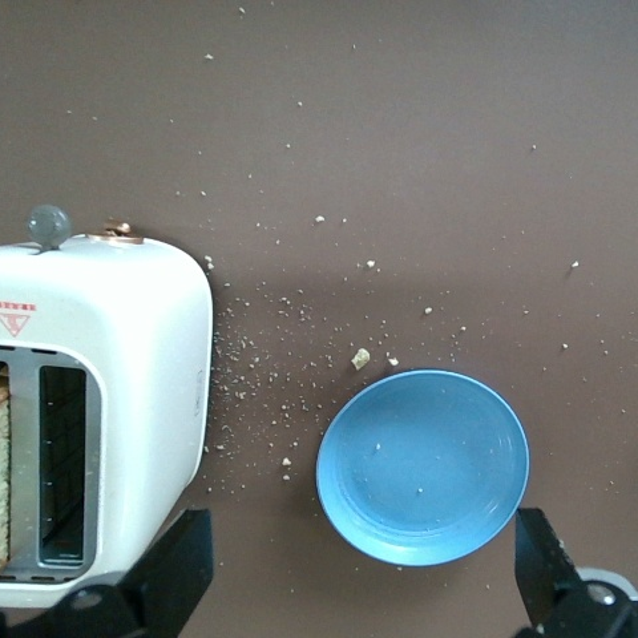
need to line the fingers up with the blue plate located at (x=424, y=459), which way, left or right?
right
What's the left-right, up-down, front-back correction to get the jaws on the toaster?
left: 15.8 cm / up: 5.3 cm / forward: 12.3 cm
